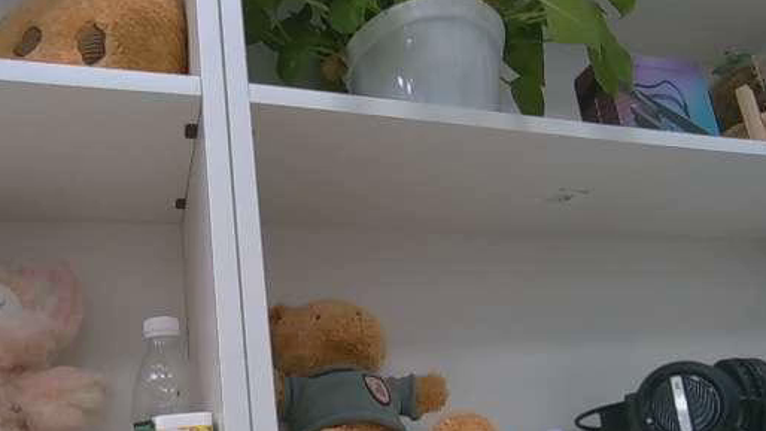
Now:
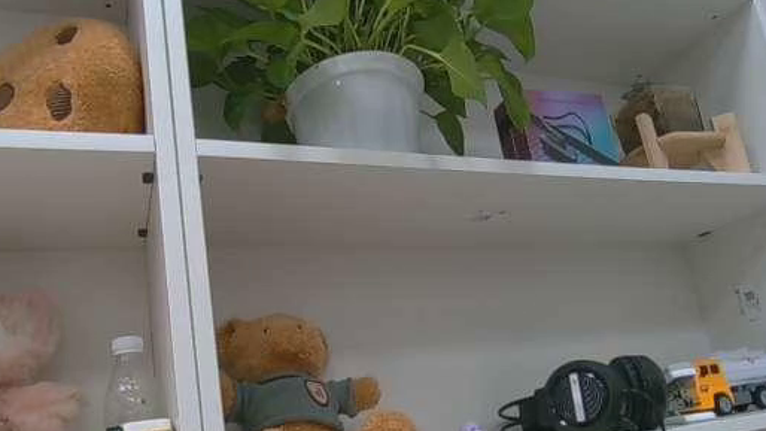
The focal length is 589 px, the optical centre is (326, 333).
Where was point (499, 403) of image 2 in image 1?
[579, 411]
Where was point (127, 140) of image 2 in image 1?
[167, 80]
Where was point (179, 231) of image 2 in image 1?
[227, 189]
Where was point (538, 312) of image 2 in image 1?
[616, 309]
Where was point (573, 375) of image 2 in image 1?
[675, 377]
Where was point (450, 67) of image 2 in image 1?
[550, 6]
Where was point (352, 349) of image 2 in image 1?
[410, 344]
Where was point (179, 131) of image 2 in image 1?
[230, 78]
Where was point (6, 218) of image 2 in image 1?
[28, 179]
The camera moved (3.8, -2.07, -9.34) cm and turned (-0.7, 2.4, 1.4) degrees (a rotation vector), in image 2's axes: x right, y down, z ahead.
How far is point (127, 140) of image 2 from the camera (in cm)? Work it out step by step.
Match in image 1: (167, 80)
Lens distortion: small
Without the rotation = (167, 80) rotated by (0.7, -2.4, -1.4) degrees = (133, 73)
Disparity in y = 73 - 140 = -67 px
Pixels from centre = 73 - 333 = -260 px
Depth = (focal length * move down - pixels from centre * move ahead) / disparity = (589 * (-2.07) - (-260) * (-9.34)) / (-67) = (-1219.23 - 2428.4) / (-67) = -3647.63 / (-67) = 54.4 cm
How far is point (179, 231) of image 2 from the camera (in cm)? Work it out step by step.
Match in image 1: (227, 189)
Lens distortion: small
Without the rotation = (227, 189) rotated by (0.7, -2.4, -1.4) degrees = (197, 183)
Disparity in y = 183 - 231 = -48 px
Pixels from centre = 183 - 333 = -150 px
Depth = (focal length * move down - pixels from centre * move ahead) / disparity = (589 * (-2.07) - (-150) * (-9.34)) / (-48) = (-1219.23 - 1401) / (-48) = -2620.23 / (-48) = 54.6 cm
